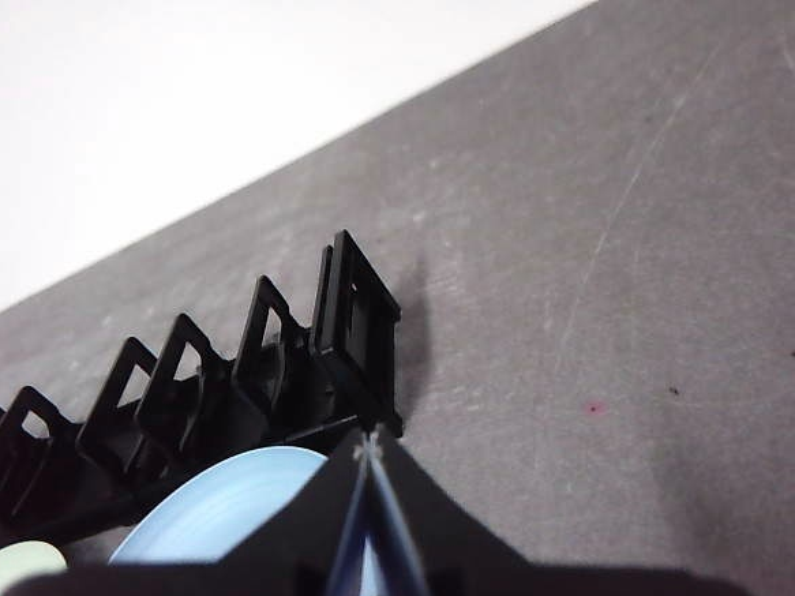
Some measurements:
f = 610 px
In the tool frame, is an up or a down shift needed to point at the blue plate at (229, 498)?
down
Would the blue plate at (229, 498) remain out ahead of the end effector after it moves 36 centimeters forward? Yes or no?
no
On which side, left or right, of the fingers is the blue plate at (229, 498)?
left
